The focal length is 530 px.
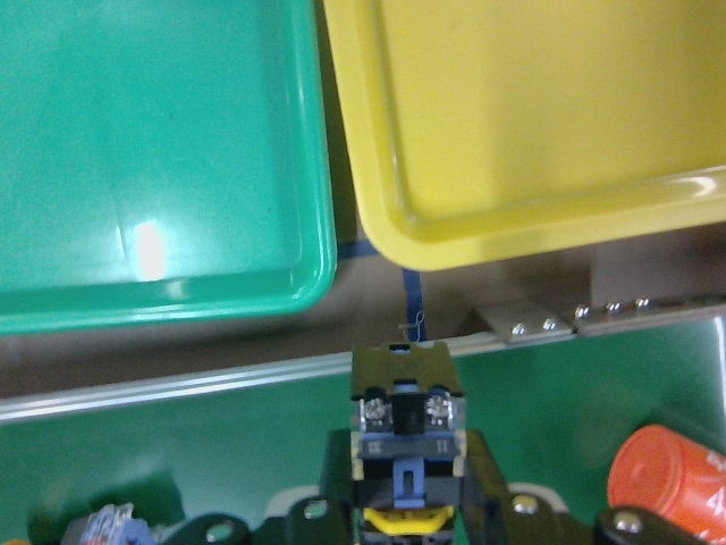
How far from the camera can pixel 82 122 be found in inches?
11.63

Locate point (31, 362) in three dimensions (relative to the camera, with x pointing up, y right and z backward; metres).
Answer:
(-0.056, -0.206, -0.324)

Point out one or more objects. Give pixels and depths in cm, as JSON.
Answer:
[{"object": "yellow button", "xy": [408, 522], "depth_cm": 12.0}]

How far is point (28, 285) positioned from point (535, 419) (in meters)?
0.295

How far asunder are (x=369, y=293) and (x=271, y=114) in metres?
0.116

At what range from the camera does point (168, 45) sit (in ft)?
0.941

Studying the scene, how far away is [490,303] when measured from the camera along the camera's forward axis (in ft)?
1.027

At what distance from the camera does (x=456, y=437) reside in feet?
0.426

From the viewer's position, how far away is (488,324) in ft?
0.918

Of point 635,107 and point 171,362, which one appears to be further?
point 171,362

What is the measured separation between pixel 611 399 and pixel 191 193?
0.807 ft

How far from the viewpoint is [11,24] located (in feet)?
0.940

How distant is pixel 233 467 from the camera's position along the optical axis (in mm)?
260

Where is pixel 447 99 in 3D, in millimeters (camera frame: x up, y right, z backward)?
(95, 45, -290)

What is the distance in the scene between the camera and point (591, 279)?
0.309 meters

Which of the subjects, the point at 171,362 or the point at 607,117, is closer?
the point at 607,117

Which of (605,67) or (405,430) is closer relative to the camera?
(405,430)

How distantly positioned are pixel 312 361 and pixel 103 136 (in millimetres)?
174
